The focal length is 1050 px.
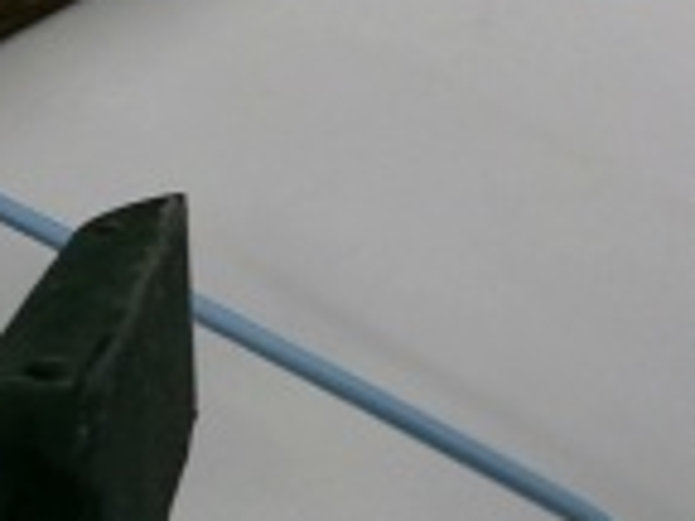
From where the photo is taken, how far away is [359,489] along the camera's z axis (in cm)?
29.9

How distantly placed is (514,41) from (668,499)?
226mm

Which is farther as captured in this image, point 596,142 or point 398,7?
point 398,7

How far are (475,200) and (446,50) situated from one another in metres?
0.097

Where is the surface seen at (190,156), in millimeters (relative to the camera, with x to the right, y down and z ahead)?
(-61, -41, 412)

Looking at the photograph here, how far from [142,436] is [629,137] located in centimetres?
34.2

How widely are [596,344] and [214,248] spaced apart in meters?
0.136

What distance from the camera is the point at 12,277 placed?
1.223 feet

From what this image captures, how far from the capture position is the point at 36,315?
0.262 ft

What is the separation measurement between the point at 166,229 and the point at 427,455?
0.223 meters

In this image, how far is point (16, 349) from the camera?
0.075 m

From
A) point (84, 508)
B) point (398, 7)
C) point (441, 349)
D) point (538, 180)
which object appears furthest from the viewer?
point (398, 7)

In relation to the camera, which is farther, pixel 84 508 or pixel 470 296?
pixel 470 296

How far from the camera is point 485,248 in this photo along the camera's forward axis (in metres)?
0.362

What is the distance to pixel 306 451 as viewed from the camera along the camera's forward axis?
1.018ft

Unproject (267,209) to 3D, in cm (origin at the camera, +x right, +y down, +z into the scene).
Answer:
(-2.9, -1.9, 38.7)

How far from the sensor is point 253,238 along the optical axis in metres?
0.376

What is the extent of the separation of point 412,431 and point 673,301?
97 millimetres

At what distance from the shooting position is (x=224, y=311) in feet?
1.138

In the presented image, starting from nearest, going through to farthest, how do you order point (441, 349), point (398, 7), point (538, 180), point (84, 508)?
point (84, 508), point (441, 349), point (538, 180), point (398, 7)

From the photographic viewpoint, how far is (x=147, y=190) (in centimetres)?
40.0

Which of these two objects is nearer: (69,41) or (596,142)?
(596,142)

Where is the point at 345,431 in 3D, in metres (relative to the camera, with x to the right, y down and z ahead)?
(-0.001, 0.050, 0.314)
